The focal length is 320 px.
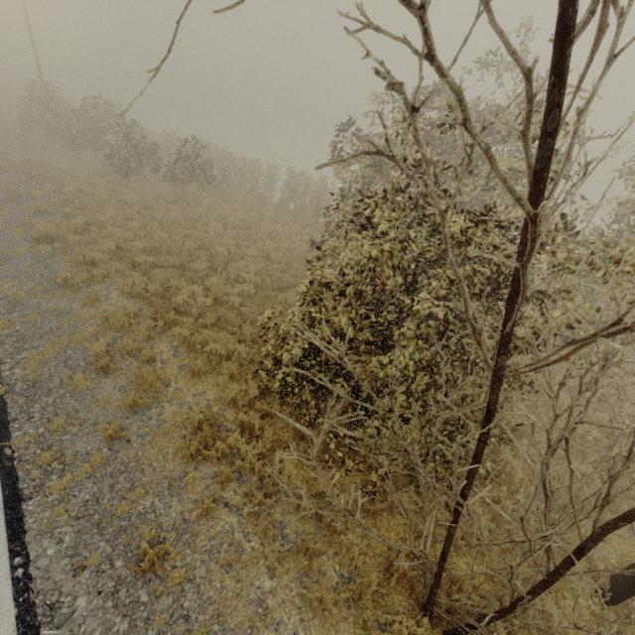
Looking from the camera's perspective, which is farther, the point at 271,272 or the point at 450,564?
the point at 271,272

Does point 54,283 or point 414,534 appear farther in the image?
point 54,283

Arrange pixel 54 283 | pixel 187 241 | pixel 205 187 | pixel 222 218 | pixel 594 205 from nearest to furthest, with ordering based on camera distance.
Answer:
pixel 594 205 < pixel 54 283 < pixel 187 241 < pixel 222 218 < pixel 205 187

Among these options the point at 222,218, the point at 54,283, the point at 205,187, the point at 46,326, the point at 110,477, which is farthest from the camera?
the point at 205,187

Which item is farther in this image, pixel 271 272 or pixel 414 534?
pixel 271 272

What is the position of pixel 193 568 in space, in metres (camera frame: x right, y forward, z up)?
(-1.74, 4.48, -3.54)

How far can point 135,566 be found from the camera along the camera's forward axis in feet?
14.6

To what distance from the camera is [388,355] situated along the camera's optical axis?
435 centimetres

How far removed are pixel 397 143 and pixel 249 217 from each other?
9227 mm

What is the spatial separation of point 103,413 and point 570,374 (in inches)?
293

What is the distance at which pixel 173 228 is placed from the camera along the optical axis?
1330 cm

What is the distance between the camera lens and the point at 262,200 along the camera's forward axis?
18797 mm

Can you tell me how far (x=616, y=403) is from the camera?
8.78 meters

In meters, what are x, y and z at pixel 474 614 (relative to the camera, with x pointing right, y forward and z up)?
(2.19, 4.42, -4.13)

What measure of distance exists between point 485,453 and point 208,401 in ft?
20.2

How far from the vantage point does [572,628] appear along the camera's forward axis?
291 cm

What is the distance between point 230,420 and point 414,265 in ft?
15.6

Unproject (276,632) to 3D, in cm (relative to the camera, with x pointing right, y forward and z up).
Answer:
(-53, 411, -408)

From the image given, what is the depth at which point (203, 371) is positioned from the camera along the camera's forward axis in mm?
7492

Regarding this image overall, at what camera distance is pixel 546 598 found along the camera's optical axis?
4.69 m

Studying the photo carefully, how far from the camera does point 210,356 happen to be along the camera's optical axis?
8203mm

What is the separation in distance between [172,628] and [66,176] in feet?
68.6
